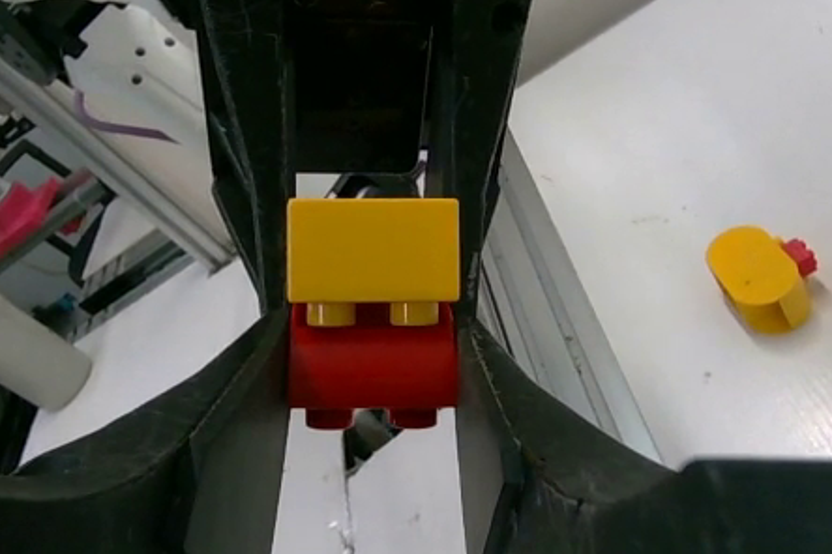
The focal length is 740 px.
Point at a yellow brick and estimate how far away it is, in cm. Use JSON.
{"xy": [355, 251], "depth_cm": 13.4}
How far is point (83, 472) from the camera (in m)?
0.070
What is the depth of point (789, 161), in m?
0.495
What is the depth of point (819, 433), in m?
0.374
